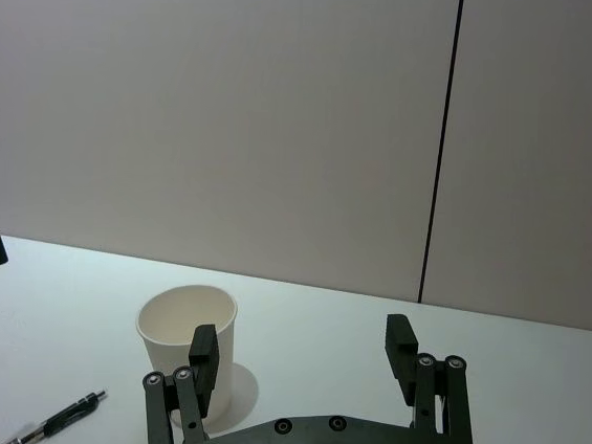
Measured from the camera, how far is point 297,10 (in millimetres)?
452

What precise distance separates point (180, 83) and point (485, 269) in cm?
45.9

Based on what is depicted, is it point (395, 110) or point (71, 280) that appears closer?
point (395, 110)

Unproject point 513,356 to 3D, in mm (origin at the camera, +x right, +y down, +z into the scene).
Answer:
(252, 156, 480)

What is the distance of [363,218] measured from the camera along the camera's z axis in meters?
0.54

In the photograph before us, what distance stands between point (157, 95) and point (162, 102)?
0.034ft

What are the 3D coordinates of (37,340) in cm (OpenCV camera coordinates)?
(-31.9, 14.7, 50.6)

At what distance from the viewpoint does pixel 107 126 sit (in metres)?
0.59

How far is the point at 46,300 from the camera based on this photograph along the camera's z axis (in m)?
0.58

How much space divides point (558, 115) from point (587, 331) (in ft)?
0.91

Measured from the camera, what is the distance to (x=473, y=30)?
0.41 metres

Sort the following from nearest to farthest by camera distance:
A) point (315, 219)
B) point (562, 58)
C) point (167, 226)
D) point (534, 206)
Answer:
point (562, 58) < point (534, 206) < point (315, 219) < point (167, 226)

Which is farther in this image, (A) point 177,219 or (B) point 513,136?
(A) point 177,219

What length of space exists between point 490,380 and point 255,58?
45.3 cm

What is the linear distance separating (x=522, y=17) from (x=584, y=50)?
6.7cm

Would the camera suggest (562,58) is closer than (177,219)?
Yes

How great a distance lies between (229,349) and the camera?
15.22 inches

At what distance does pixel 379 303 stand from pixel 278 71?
1.093 ft

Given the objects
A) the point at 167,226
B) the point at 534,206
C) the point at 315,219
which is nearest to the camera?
the point at 534,206

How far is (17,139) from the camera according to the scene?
0.65m

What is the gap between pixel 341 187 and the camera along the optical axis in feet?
1.75

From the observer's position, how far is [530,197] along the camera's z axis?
1.539 ft

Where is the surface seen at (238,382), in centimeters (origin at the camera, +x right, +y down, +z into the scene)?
(-6.2, 17.3, 44.7)
